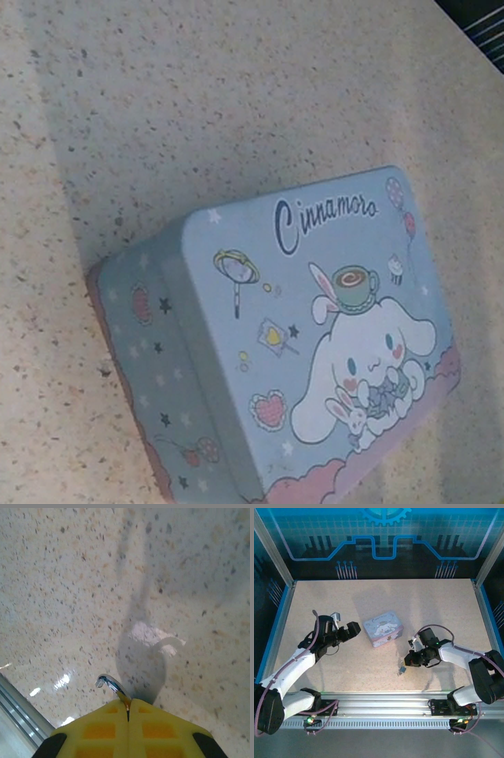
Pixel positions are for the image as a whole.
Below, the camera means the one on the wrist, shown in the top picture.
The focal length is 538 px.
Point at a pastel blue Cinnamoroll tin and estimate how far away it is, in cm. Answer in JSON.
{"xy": [299, 342], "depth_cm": 21.8}
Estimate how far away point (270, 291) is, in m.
0.211
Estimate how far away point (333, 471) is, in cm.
22.1
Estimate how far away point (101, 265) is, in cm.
24.0
